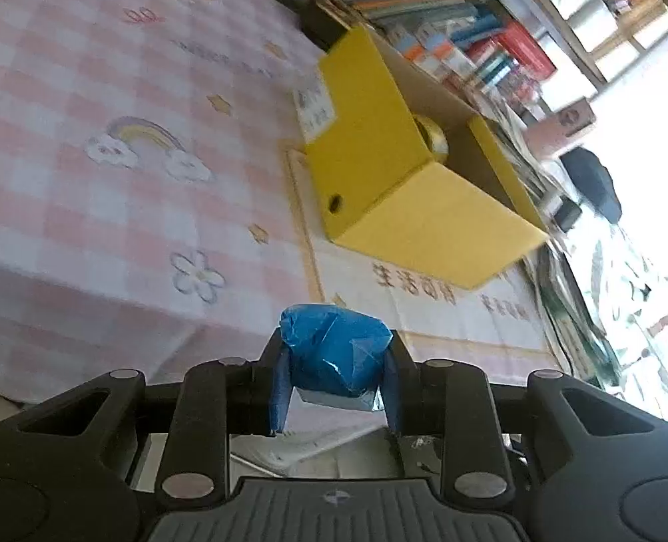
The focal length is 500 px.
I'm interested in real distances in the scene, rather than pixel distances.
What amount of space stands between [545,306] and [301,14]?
1.921 feet

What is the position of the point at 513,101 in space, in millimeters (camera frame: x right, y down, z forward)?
(400, -371, 1011)

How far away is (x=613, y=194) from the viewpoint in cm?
155.6

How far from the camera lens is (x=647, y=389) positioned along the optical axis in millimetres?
2221

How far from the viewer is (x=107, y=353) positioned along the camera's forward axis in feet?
0.987

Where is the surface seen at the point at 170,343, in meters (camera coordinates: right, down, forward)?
(-0.104, 0.048, 0.304)

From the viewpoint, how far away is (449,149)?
64.6 centimetres

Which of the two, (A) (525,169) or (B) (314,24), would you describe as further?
(A) (525,169)

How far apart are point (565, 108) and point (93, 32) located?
0.898 meters

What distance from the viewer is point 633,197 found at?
196.2 centimetres

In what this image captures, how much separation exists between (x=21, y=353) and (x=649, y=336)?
8.542 feet

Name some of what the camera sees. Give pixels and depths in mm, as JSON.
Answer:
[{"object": "crumpled blue wrapper", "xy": [337, 347], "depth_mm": 133}]

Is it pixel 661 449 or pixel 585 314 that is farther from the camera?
pixel 585 314

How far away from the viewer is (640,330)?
216.9cm

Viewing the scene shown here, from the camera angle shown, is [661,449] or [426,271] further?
[426,271]

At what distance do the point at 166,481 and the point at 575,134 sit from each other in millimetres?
1025

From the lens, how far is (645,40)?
0.931 m

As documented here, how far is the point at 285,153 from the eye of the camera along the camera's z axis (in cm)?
46.2
